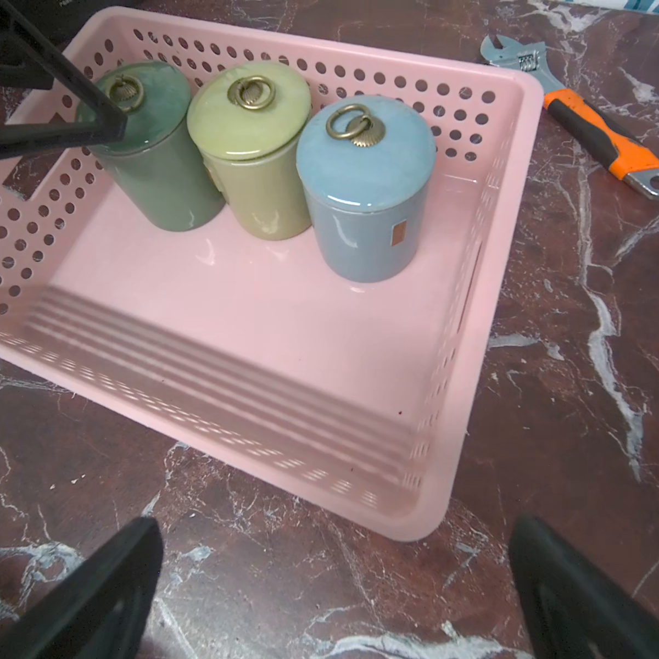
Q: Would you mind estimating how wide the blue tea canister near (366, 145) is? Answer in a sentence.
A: My estimate is 0.074 meters.
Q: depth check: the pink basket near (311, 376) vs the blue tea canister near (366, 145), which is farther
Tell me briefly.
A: the pink basket
